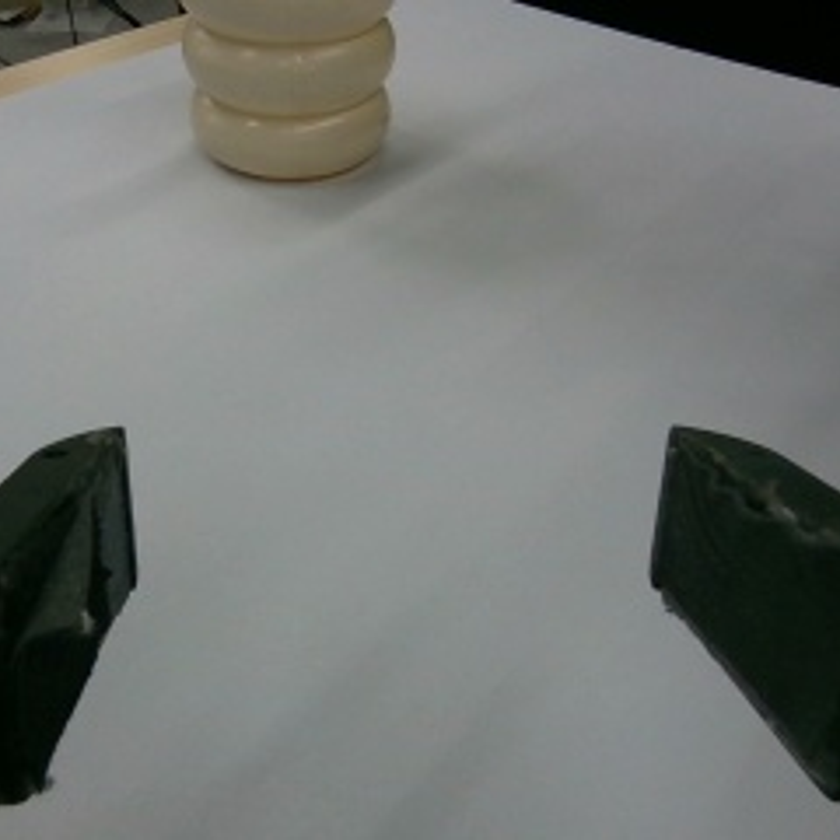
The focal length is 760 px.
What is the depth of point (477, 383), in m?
0.280
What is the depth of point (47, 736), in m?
0.074
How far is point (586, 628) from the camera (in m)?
0.210
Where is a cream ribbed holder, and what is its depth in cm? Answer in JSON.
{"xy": [288, 57], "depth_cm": 33.2}
